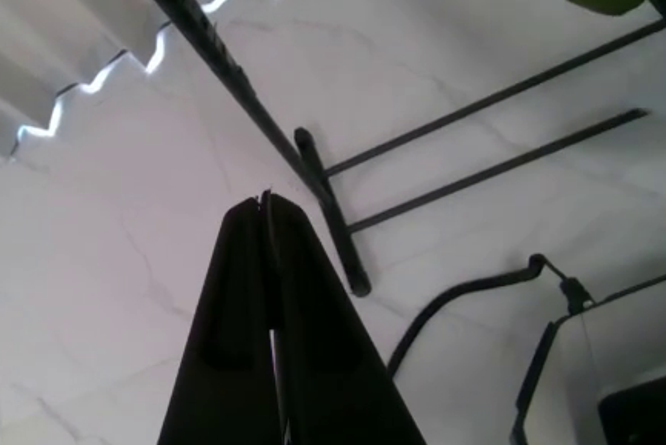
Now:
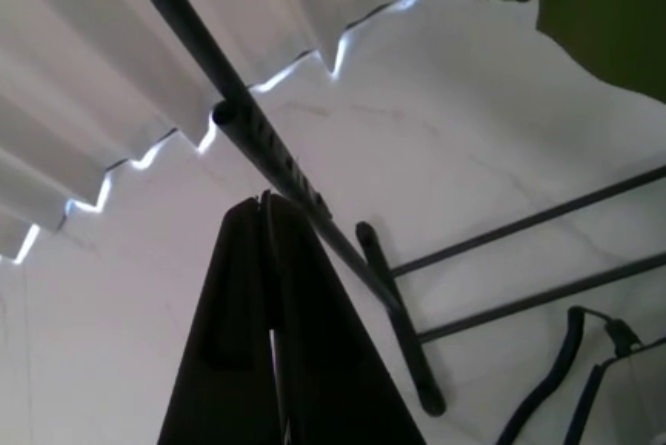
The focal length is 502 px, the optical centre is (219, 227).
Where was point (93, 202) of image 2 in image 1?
[45, 126]
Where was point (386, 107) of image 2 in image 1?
[324, 20]
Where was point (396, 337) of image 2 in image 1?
[328, 230]
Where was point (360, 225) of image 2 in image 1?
[298, 130]
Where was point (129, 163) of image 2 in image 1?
[80, 87]
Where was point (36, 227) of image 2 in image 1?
out of view
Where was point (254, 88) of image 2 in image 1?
[200, 8]
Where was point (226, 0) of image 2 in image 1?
out of view
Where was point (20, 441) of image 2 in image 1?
out of view
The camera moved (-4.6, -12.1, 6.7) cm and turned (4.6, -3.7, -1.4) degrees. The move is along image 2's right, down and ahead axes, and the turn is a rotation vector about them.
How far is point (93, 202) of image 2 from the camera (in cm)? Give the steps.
Match in image 1: (45, 126)
Lens distortion: small
Without the rotation = (45, 126) rotated by (-4.6, 3.7, 1.4) degrees = (84, 165)
Parallax in y = 165 - 202 = -37 px
Pixels from centre = 165 - 227 = -62 px
Depth = (focal length * move down - pixels from centre * move ahead) / parallax = (502 * (-12.1) - (-62) * 6.7) / (-37) = (-6074.2 - (-415.4)) / (-37) = -5658.8 / (-37) = 152.9 cm
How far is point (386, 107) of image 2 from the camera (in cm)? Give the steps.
Match in image 1: (324, 20)
Lens distortion: small
Without the rotation = (324, 20) rotated by (-4.6, 3.7, 1.4) degrees = (359, 66)
Parallax in y = 66 - 107 = -41 px
Pixels from centre = 66 - 227 = -161 px
Depth = (focal length * move down - pixels from centre * move ahead) / parallax = (502 * (-12.1) - (-161) * 6.7) / (-41) = (-6074.2 - (-1078.7)) / (-41) = -4995.5 / (-41) = 121.8 cm
